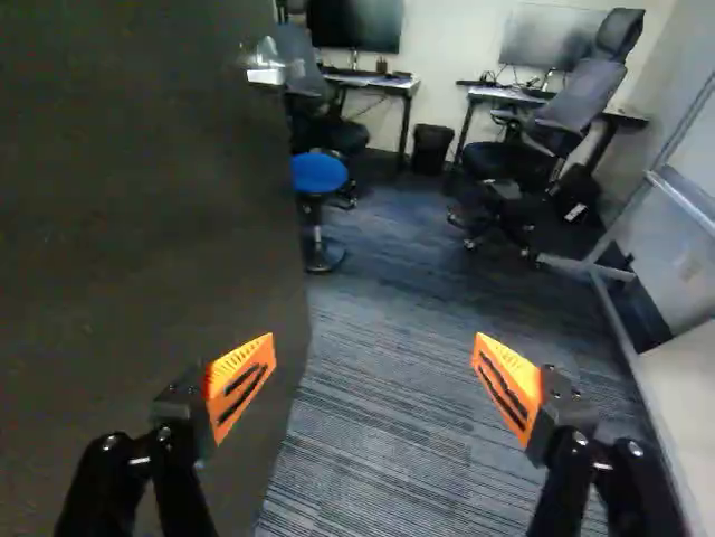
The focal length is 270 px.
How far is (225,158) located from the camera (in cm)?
39.4

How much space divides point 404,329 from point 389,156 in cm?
225.5

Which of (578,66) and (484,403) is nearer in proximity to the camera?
(484,403)

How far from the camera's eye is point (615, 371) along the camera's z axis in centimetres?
118.7

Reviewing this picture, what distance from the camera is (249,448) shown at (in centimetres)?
63.2

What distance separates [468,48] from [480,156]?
1.280 m

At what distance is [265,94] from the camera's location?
0.494 metres

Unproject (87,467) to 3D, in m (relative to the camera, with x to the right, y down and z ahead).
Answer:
(-0.098, 0.066, 0.090)

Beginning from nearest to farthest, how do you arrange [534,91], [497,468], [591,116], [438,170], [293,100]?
[497,468] → [591,116] → [293,100] → [534,91] → [438,170]

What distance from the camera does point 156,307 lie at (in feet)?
0.995

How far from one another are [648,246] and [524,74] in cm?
162.5

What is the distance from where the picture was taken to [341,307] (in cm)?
137.3

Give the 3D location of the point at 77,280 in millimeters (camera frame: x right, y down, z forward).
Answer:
(-238, 0, 215)

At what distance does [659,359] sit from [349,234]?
168.8 cm

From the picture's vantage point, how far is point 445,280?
1.571 metres

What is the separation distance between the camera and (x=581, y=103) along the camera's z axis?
1364 millimetres

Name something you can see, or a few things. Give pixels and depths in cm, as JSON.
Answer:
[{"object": "blue stool", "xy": [321, 173], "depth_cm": 122.9}, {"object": "door", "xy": [145, 223], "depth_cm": 27.5}]

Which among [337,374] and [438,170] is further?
[438,170]
